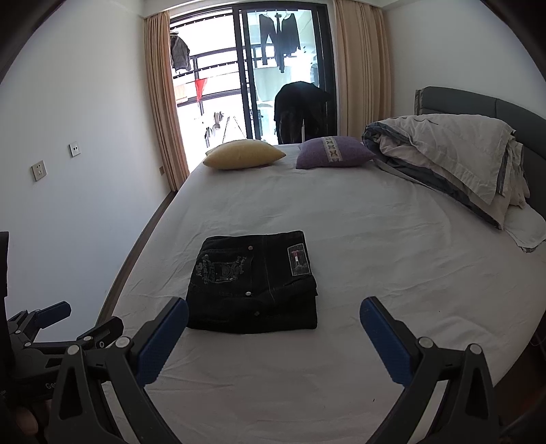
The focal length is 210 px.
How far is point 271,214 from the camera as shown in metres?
0.655

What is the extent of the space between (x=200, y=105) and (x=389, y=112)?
125.26 inches

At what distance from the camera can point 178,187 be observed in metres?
2.555

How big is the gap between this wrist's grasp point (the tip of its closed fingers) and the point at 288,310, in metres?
0.231

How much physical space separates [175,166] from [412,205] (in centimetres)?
260.0

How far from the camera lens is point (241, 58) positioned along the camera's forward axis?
1.907m

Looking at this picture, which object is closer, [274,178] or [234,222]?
[234,222]

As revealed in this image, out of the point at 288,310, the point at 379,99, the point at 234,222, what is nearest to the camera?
the point at 288,310

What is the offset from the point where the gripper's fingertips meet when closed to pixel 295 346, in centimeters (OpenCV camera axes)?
(3.7, 14.0, 17.8)

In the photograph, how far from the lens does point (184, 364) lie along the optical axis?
27.8 centimetres

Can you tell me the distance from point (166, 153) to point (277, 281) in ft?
8.295

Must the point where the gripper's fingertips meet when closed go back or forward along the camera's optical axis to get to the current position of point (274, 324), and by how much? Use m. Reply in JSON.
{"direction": "forward", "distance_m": 0.200}

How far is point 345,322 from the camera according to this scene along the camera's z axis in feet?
1.104

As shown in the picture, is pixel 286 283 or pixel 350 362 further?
pixel 286 283

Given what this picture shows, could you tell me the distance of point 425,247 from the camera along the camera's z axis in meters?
0.479

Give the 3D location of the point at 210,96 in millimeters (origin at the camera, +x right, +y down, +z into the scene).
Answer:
(-1111, -2592, 3099)

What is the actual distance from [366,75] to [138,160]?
112.42 inches

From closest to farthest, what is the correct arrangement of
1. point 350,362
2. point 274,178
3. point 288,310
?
point 350,362 → point 288,310 → point 274,178

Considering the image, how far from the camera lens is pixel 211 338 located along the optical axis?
32.2cm

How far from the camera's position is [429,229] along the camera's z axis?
54.3 cm

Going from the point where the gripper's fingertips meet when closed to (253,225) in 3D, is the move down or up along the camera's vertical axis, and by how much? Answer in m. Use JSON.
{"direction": "up", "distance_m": 0.073}

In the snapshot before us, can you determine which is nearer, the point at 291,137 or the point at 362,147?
the point at 362,147

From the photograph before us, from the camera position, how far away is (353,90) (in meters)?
2.054

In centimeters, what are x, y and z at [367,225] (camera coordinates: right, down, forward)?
(28.5, -3.5, 58.1)

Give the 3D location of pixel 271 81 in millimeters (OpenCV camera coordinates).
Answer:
(-4, -2459, 2653)

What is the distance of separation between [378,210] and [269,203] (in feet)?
1.258

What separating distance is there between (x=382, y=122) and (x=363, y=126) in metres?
1.730
